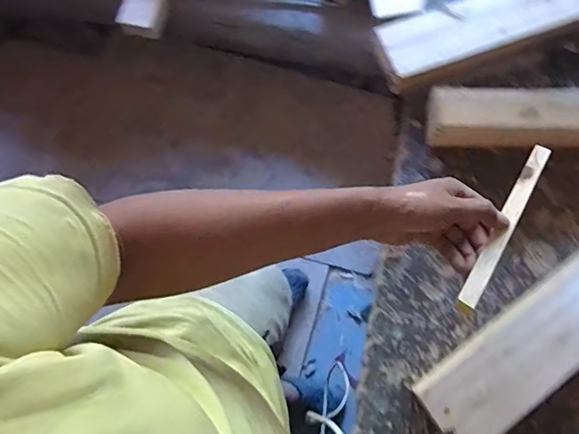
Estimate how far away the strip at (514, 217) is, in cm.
45.1
